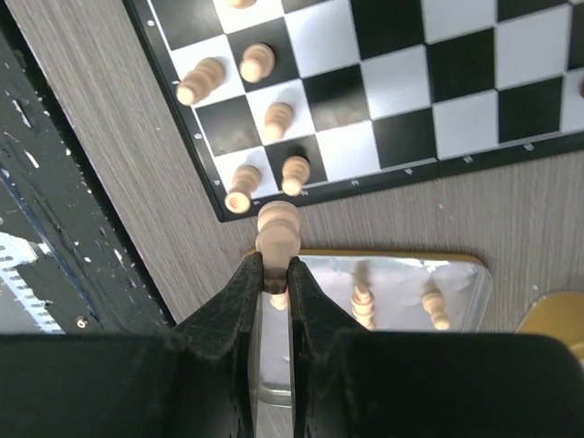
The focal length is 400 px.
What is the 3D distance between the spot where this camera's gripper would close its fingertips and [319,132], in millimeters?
103

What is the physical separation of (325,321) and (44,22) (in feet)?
0.799

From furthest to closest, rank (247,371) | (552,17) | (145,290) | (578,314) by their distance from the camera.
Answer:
(145,290) → (578,314) → (552,17) → (247,371)

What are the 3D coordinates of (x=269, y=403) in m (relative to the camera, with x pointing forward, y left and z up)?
(0.390, 0.022, -0.184)

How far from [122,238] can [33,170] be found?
0.078 m

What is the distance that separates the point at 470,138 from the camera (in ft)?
0.722

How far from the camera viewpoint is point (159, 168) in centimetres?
26.6

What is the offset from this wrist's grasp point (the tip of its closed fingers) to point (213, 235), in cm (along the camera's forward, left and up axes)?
(14.4, 5.2, 0.5)

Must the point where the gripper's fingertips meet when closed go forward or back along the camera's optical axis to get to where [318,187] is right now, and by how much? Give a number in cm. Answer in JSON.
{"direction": "forward", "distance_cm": 9.6}

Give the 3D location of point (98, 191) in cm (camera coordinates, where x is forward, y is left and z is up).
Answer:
(28.3, 14.1, 2.0)

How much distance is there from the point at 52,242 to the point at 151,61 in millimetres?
183

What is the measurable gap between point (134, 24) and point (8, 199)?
17.6 cm

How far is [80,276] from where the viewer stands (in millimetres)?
328

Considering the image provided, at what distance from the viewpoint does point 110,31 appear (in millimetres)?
221

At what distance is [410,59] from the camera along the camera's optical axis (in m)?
0.200

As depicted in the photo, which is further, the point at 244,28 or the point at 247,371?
the point at 244,28

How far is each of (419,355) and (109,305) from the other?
0.360m

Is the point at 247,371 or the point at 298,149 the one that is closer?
the point at 247,371

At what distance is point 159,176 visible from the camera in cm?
27.0

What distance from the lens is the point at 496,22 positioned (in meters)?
0.188

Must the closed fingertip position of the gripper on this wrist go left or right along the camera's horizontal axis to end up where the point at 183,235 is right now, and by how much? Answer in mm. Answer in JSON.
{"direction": "left", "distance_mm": 75}

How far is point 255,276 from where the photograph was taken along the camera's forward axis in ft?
0.384

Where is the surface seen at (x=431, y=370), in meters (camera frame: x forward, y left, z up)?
(0.033, -0.012, -0.013)

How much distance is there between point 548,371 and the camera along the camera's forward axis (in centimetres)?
3.3

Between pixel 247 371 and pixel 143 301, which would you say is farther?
pixel 143 301

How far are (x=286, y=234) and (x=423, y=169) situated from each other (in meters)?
0.122

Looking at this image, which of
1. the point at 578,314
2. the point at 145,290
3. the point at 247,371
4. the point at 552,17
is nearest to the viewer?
the point at 247,371
